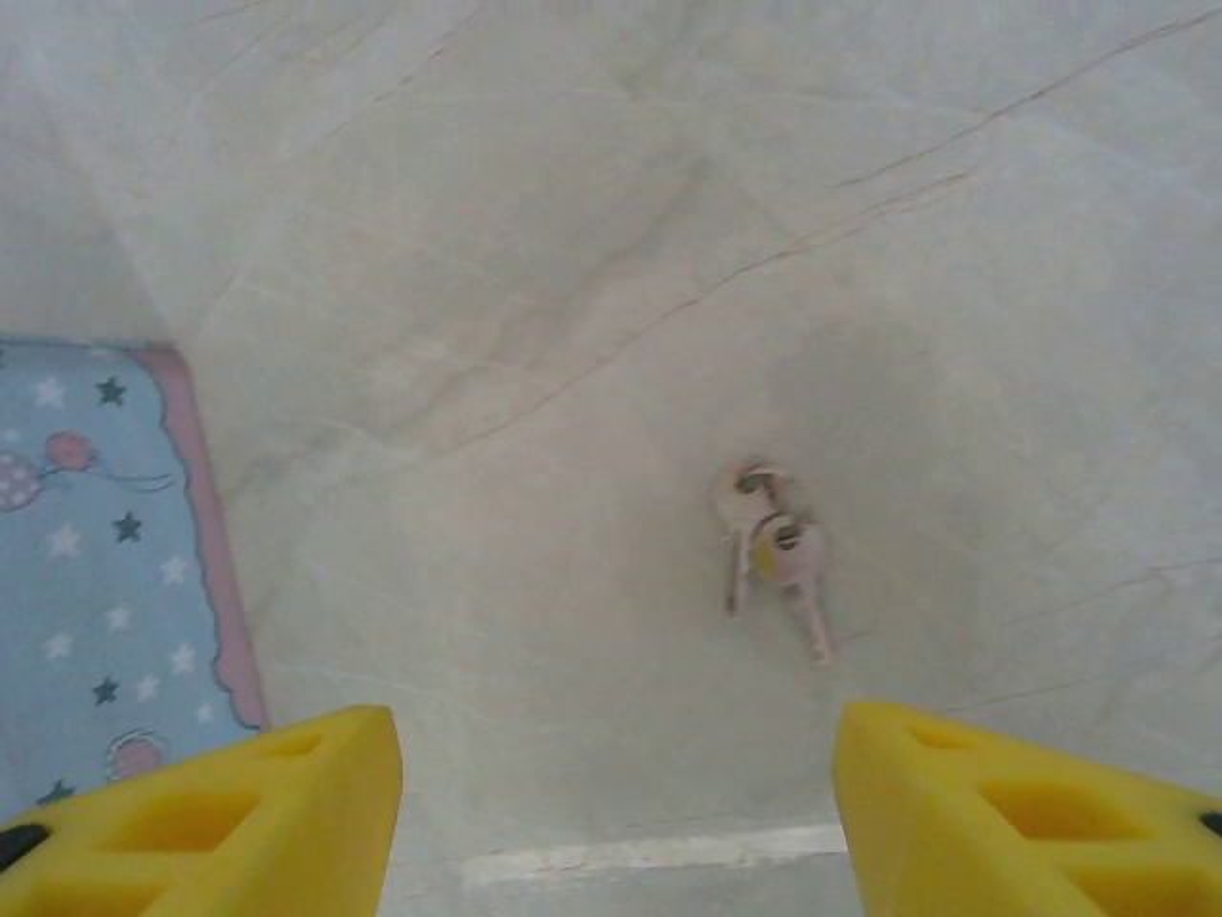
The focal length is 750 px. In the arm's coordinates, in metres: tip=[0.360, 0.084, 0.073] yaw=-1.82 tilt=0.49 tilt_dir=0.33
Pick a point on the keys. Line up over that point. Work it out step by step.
Keys: pixel (774, 556)
Where the gripper would land: (697, 616)
Offset right in the image ≈ 0.015 m
Offset up in the image ≈ 0.013 m
Image right, in the arm's axes = (cos(yaw), sin(yaw)) = (cos(-1.82), sin(-1.82)) = (-0.247, -0.969)
Image up, in the arm's axes = (-sin(yaw), cos(yaw)) = (0.969, -0.247)
Move = offset right × image right + offset up × image up = 0.015 × (-0.247, -0.969) + 0.013 × (0.969, -0.247) = (0.009, -0.018) m
New position = tip + move = (0.360, 0.084) + (0.009, -0.018) = (0.369, 0.066) m
Length of the move = √(0.009² + (-0.018)²) = 0.02012 m
Lined up before moving (within 0.02 m)? 0.02012 ≥ 0.02, so no
